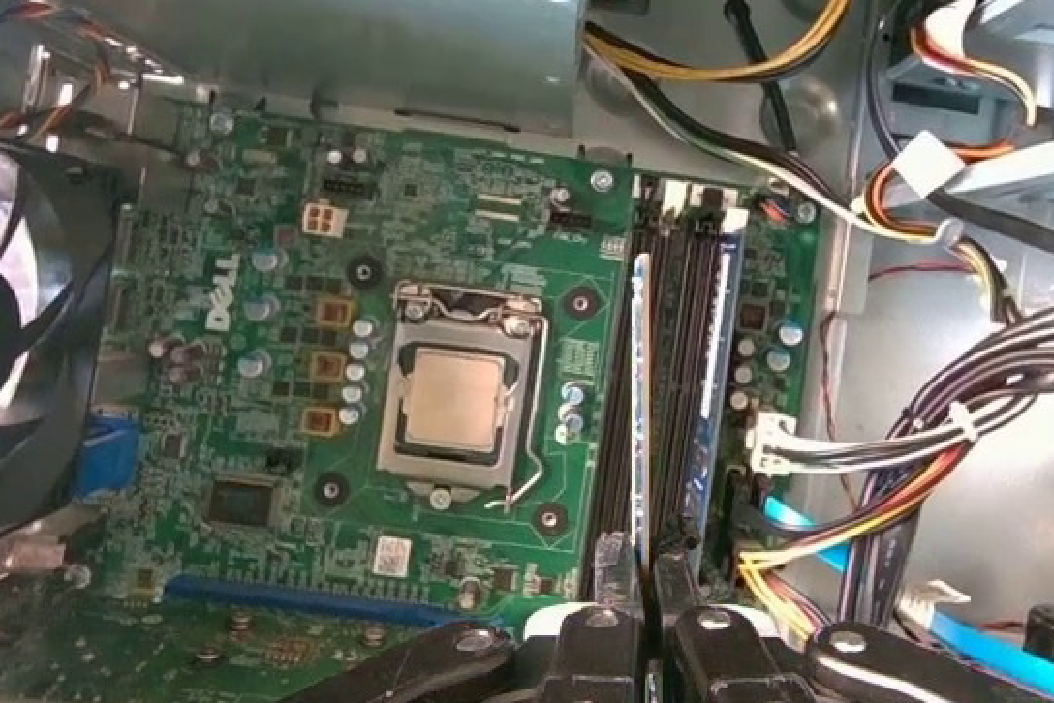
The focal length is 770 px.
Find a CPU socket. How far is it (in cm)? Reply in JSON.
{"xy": [467, 343], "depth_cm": 26.2}
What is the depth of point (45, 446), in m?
0.199
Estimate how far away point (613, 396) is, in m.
0.262
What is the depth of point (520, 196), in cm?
26.9
